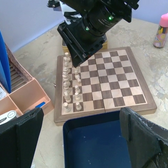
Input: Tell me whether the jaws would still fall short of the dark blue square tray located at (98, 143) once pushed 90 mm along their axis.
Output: no
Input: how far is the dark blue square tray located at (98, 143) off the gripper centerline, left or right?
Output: About 26 mm to the right, I think.
